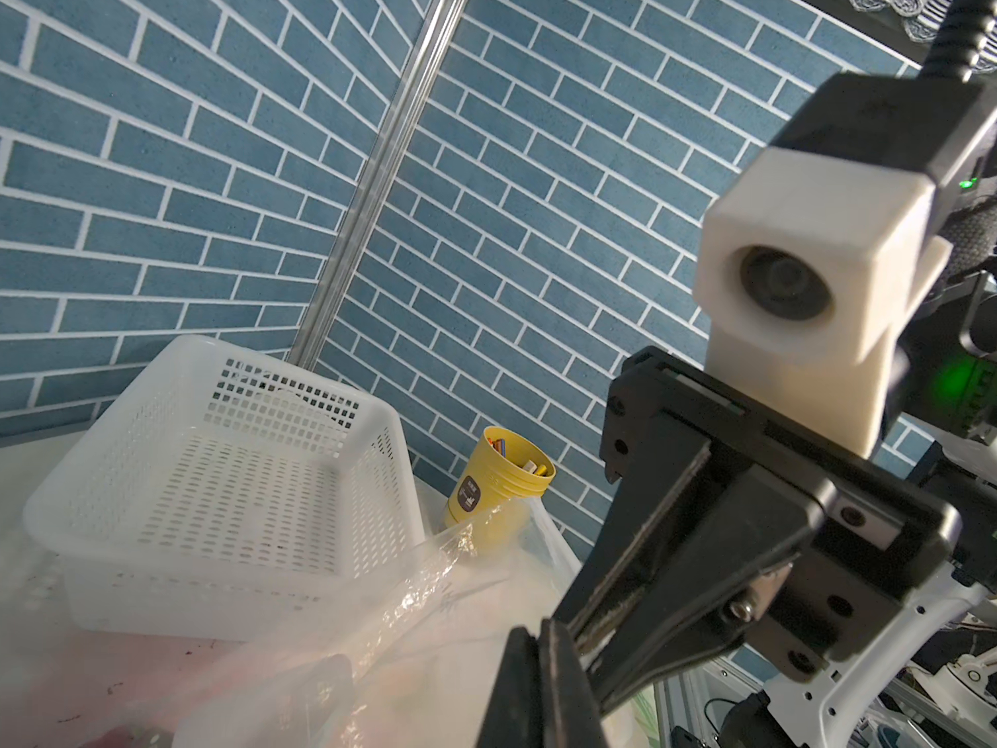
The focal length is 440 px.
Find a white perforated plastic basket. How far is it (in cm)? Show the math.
Position in the image: (231, 495)
Edge pixels: (63, 569), (383, 401)
Size in pixels = sqrt((383 - 63)^2 + (569 - 401)^2) = 361 px
Real size ≈ 36.6 cm
Depth = focal length * real size / size in pixels = 440 * 36.6 / 361 = 44.6 cm
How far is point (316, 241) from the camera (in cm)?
69.6
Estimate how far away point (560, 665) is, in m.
0.078
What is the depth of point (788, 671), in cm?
14.5
